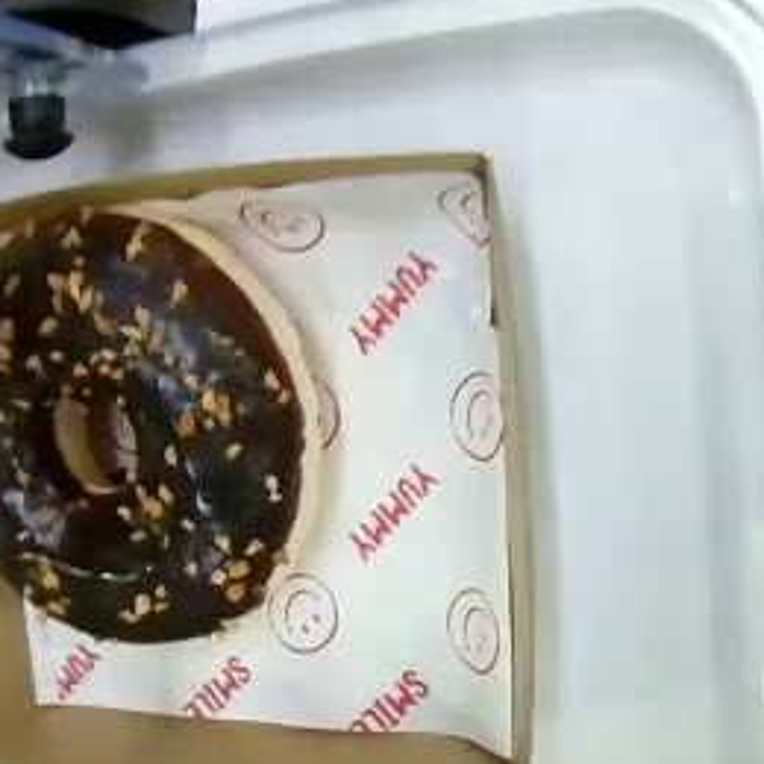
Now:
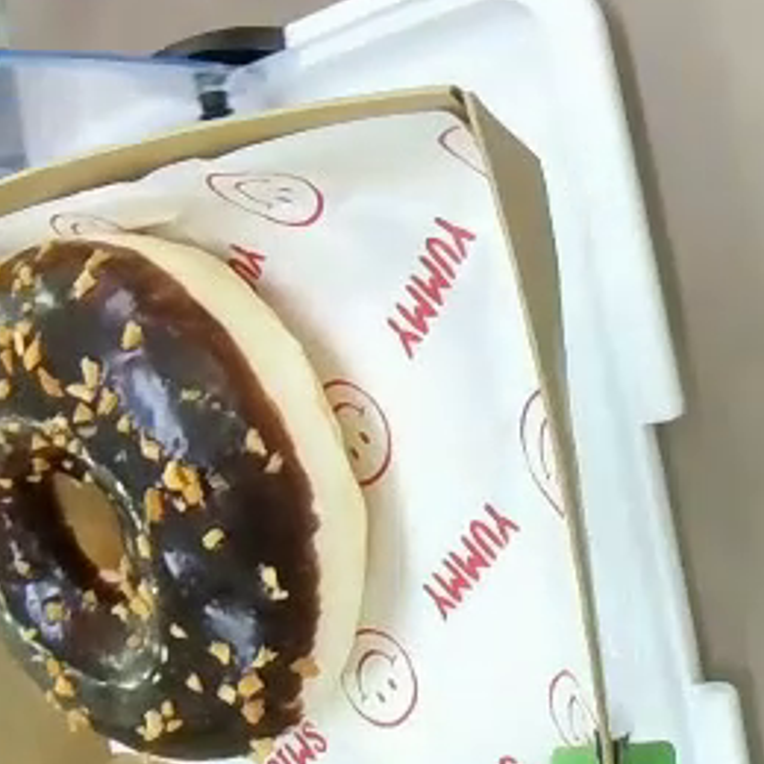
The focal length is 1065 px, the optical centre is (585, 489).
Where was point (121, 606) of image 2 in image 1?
moved
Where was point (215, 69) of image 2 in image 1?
[64, 49]
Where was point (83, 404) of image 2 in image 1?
moved
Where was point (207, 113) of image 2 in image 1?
[20, 137]
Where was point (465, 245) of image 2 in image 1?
moved
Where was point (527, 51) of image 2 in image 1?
[669, 124]
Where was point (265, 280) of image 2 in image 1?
moved
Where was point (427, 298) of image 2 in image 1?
moved
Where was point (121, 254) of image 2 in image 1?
moved
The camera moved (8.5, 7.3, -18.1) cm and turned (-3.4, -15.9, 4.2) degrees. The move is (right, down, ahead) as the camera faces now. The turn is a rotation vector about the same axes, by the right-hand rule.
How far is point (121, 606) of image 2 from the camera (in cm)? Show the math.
Same point in image 1: it moved, so can't triangulate
Estimated depth ≈ 16.3 cm
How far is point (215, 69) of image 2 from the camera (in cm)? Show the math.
Same point in image 1: (64, 49)
Lens distortion: too large to triangulate
Estimated depth ≈ 35.7 cm
